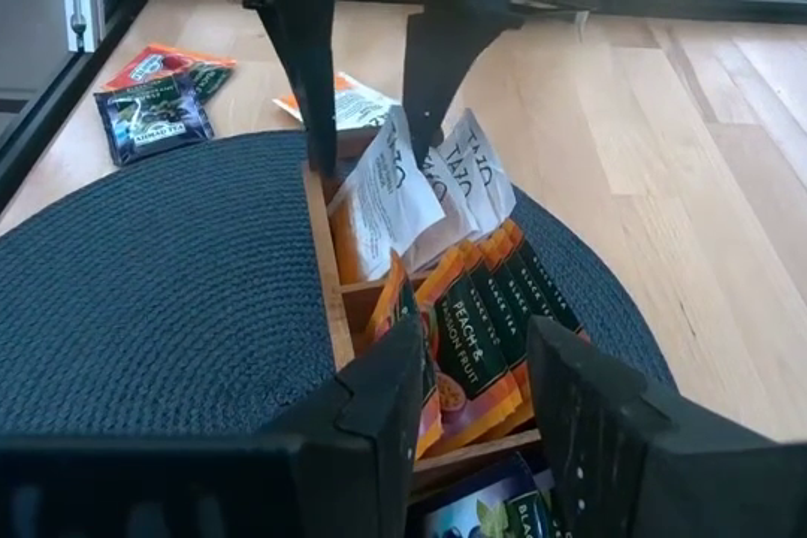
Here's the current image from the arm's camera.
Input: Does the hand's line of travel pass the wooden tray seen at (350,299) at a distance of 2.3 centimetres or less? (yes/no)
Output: no
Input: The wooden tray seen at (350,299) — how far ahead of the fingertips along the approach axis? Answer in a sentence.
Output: The forward offset of the wooden tray seen at (350,299) from the gripper's fingertips along the gripper's axis is 10 centimetres.
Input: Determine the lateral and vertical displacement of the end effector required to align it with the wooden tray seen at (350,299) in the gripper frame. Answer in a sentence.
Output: In the end effector's frame, pointing the fingers straight at the wooden tray seen at (350,299) calls for a shift of 5 centimetres left and 3 centimetres down.
